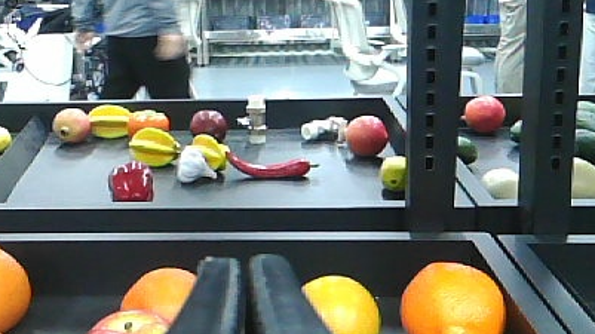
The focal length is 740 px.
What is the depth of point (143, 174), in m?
1.086
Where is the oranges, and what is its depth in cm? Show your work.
Pixel: (451, 313)
Endpoints: (401, 314), (505, 314)
Size in the image = 505 - 401 = 104 px
True size ~ 9.0 cm
Distance from the camera = focal length * true size / size in the image = 740 * 9.0 / 104 = 64.0 cm
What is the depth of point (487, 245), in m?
0.775
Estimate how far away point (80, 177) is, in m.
1.270
